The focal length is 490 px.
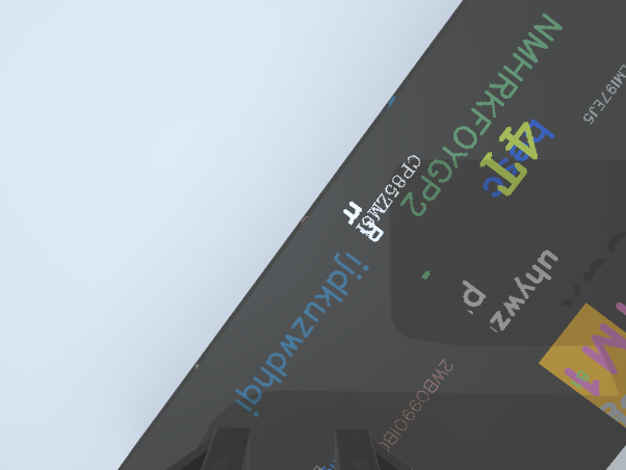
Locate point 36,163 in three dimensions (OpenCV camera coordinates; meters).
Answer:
(-0.081, -0.021, 0.144)

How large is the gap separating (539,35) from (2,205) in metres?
0.153

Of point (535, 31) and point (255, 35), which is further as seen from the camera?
point (255, 35)

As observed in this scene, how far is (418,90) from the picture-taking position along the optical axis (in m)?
0.116

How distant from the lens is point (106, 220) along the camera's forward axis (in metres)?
0.145

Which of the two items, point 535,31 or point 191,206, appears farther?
point 191,206

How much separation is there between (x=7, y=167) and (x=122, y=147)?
34 millimetres

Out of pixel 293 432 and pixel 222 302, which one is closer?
pixel 293 432

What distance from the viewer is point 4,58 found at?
0.464 ft

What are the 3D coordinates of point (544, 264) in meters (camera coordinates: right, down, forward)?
(0.056, 0.007, 0.120)

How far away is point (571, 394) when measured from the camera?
12.2cm

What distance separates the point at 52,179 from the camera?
14.4 centimetres

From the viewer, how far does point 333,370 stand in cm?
12.2

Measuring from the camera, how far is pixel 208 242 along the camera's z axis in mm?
146

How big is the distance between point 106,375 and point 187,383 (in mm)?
42

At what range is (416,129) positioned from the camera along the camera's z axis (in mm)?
117

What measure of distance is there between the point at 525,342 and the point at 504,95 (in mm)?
60
